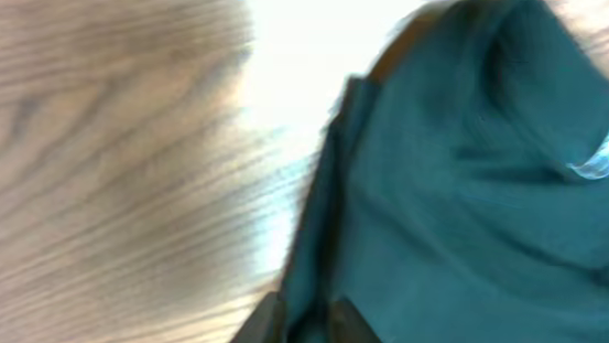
whether the point at [192, 0] is farther from the viewer than the point at [316, 220]
Answer yes or no. -> No
Camera distance of the shirt @ [474, 204]? Answer in metres. -> 0.186m
In this picture, how far from the camera is the point at [315, 62]? Answer in metres. -> 0.153m
Where along the depth axis is the point at [370, 292], counting from the camera? Answer in metres. -> 0.195m
Who's farther from the camera here, the point at [510, 225] or the point at [270, 17]? -> The point at [510, 225]
